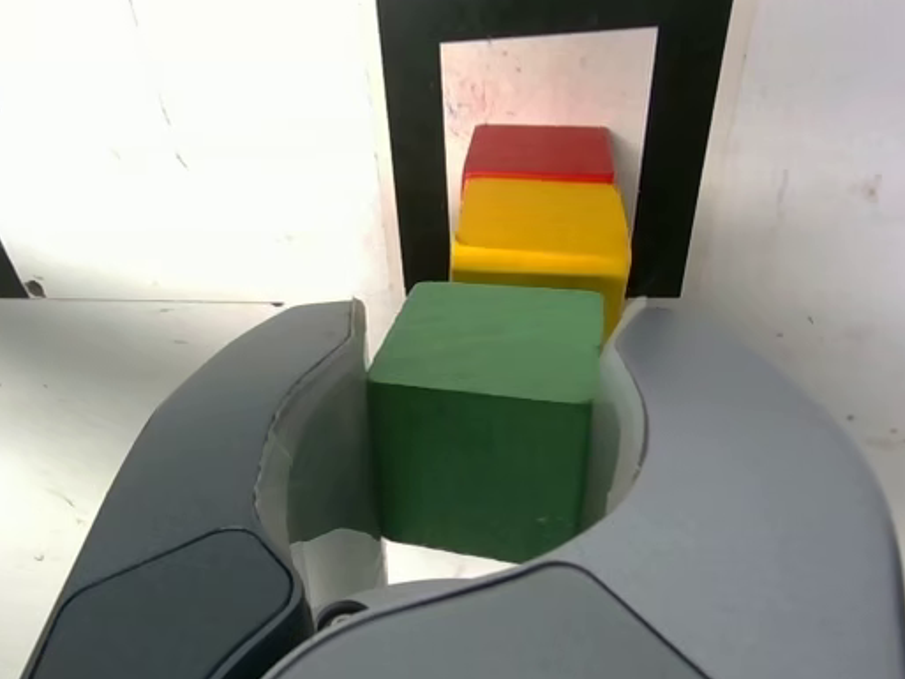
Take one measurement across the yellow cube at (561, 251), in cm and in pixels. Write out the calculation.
Actual size ~ 3.9 cm
Endpoints: (457, 231), (629, 264)
Apparent size = sqrt((629 - 457)**2 + (264 - 231)**2) = 175 px
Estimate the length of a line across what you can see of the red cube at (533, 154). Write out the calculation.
Actual size ~ 4.1 cm
Endpoints: (466, 155), (612, 153)
Apparent size = sqrt((612 - 466)**2 + (155 - 153)**2) = 146 px
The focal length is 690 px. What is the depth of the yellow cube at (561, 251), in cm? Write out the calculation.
Distance from the camera = focal length * actual size / apparent size = 690 * 3.9 / 175 = 15.4 cm
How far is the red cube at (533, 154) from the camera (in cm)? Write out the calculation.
Distance from the camera = focal length * actual size / apparent size = 690 * 4.1 / 146 = 19.4 cm
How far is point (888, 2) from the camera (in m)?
0.18
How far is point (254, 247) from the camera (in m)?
0.26
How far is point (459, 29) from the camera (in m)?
0.20
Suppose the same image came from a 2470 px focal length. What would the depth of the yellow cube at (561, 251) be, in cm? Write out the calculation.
Distance from the camera = focal length * actual size / apparent size = 2470 * 3.9 / 175 = 55.0 cm
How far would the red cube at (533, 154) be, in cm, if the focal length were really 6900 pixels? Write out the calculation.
Distance from the camera = focal length * actual size / apparent size = 6900 * 4.1 / 146 = 193.8 cm
